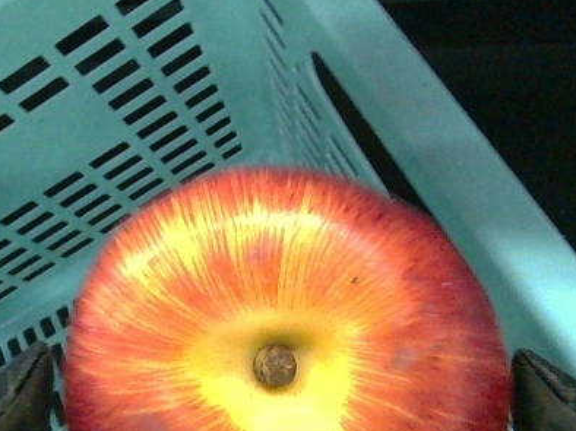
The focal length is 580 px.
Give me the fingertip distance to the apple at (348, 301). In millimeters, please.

24 millimeters

